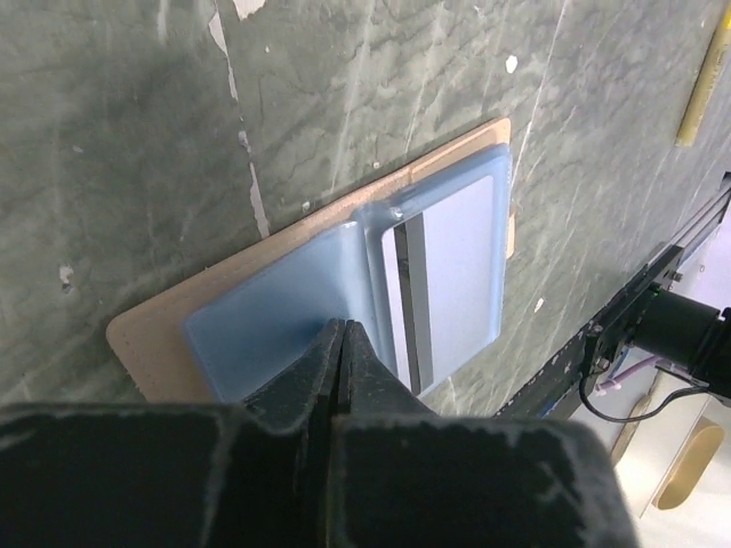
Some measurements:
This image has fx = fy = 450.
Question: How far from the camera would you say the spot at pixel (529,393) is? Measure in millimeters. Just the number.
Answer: 339

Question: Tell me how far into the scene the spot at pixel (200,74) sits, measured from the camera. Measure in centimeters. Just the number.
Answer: 9.9

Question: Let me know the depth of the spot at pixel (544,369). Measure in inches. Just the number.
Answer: 13.5

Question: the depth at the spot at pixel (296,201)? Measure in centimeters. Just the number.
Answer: 12.9

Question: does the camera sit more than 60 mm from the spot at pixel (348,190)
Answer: yes

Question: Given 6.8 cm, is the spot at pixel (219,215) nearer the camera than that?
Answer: no

